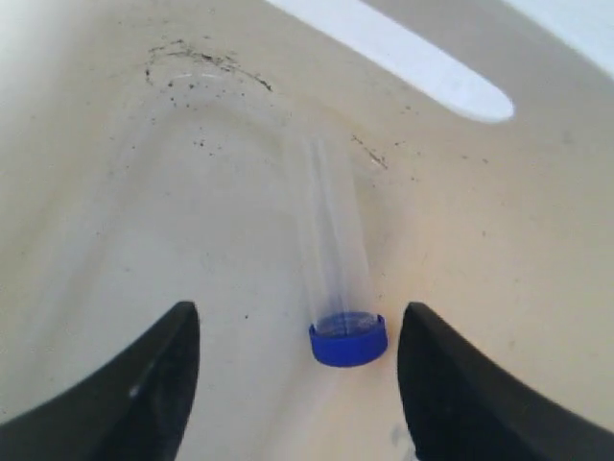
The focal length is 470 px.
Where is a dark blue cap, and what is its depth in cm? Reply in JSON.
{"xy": [349, 339], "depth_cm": 20.2}
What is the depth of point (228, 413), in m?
0.22
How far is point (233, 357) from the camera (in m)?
0.22
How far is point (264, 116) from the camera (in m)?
0.21
